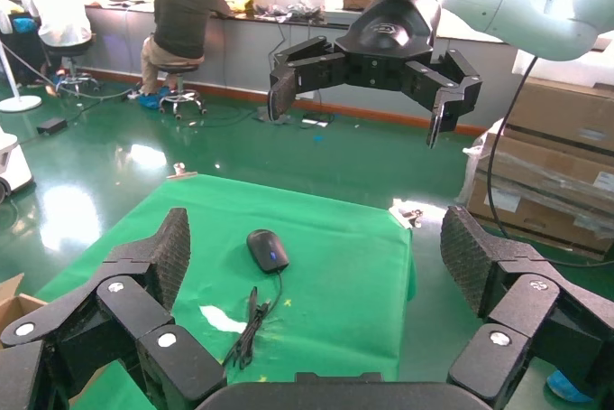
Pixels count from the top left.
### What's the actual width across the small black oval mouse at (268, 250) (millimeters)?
approximately 58 millimeters

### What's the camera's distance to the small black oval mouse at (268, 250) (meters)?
approximately 0.710 meters

